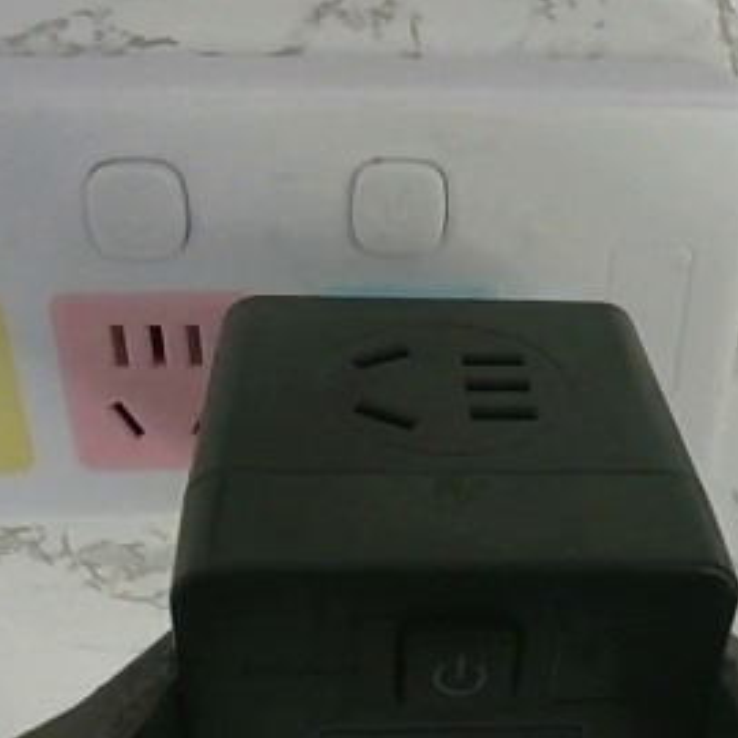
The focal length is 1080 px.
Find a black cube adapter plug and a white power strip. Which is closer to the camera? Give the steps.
Black cube adapter plug: at (455, 594), depth ≈ 10.7 cm
White power strip: at (4, 239), depth ≈ 17.1 cm
Compare the depths: 10.7 < 17.1
Answer: black cube adapter plug
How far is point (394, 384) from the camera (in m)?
0.132
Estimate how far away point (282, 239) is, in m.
0.174
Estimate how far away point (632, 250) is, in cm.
18.0
